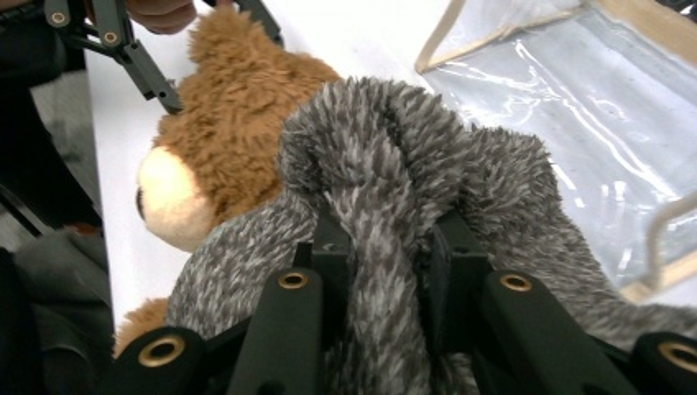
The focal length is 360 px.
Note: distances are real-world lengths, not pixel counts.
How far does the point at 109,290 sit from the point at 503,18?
47.1 cm

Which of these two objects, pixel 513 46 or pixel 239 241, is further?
pixel 513 46

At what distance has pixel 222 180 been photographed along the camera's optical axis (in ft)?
0.566

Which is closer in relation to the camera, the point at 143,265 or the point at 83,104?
the point at 143,265

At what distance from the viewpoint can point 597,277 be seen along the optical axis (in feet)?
0.298

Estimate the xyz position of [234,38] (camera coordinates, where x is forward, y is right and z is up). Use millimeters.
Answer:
(186, -60, 83)

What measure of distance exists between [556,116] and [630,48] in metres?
0.121

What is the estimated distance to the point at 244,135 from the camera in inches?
6.84

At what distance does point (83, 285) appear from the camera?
33.4 cm

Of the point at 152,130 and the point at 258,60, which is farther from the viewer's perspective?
the point at 152,130

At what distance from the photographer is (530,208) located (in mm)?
105

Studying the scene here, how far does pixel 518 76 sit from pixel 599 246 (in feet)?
0.550

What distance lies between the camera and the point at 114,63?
373mm

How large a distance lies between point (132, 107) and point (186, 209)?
0.228 meters

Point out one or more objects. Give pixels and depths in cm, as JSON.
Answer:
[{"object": "grey knit", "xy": [411, 148], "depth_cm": 8.9}]

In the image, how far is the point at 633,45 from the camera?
33.5cm

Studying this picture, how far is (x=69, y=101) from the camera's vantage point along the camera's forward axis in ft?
4.434

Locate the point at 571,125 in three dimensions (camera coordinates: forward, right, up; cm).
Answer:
(29.0, 18.2, 5.8)
